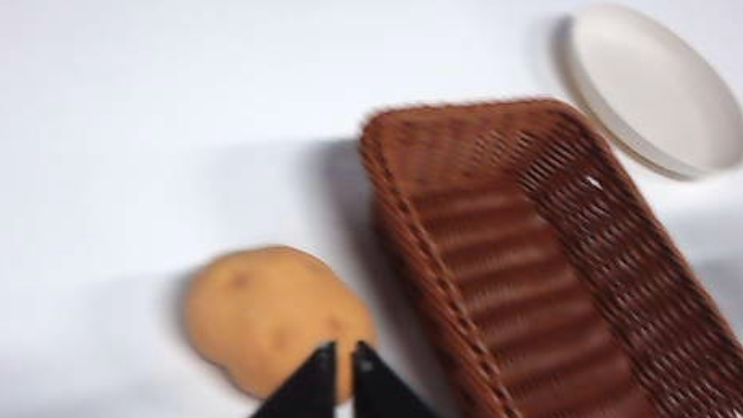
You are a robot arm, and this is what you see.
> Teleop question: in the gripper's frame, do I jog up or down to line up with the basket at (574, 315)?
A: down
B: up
A: down
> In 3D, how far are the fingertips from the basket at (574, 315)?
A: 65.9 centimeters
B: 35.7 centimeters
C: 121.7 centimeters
B: 35.7 centimeters
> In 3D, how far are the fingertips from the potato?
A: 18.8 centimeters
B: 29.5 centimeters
A: 18.8 centimeters
